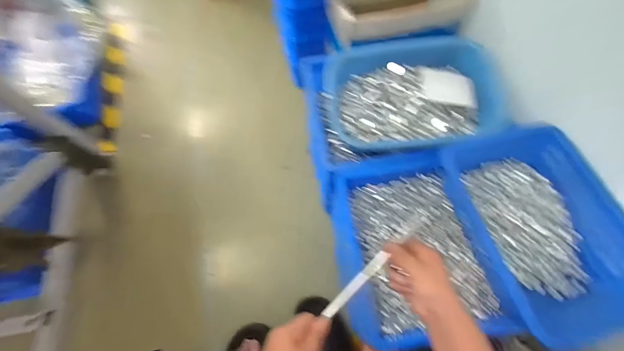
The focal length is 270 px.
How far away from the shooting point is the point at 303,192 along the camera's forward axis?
0.950 metres

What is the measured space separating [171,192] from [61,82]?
0.540 m

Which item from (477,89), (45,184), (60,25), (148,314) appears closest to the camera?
(477,89)

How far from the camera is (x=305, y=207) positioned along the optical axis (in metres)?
0.939

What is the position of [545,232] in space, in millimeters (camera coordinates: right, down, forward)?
(402, 99, 471)

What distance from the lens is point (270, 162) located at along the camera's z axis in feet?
3.232

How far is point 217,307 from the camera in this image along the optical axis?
85.2cm

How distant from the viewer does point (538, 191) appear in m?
0.474

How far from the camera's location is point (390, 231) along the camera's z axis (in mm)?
553

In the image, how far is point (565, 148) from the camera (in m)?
0.471

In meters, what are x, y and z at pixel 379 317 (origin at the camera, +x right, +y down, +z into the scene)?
(0.115, 0.241, 0.463)

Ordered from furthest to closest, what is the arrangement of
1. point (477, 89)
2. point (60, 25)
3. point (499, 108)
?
point (60, 25), point (477, 89), point (499, 108)

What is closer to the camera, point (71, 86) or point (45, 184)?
point (45, 184)

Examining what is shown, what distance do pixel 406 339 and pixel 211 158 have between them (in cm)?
76.1

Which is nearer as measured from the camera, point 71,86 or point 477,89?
point 477,89

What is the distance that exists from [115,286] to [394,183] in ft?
2.576

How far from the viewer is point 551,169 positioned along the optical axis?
19.84 inches

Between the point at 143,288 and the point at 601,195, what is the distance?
3.436ft

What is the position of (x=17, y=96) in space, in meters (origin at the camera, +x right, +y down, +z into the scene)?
(-0.912, -0.246, 0.847)

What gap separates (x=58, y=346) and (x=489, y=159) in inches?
40.46

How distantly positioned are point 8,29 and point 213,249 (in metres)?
1.029

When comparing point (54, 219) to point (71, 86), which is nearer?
point (54, 219)

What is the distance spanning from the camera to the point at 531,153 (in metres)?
0.534
